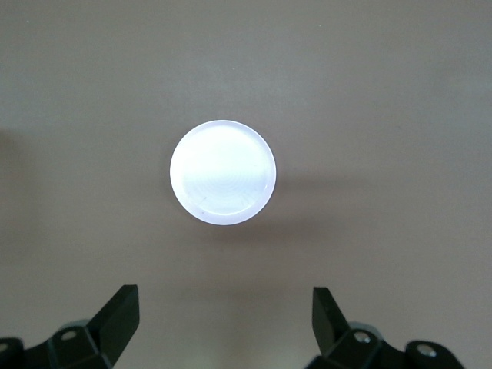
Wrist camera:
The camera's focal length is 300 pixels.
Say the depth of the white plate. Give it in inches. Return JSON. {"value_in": 20.6}
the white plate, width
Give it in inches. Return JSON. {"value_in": 7.2}
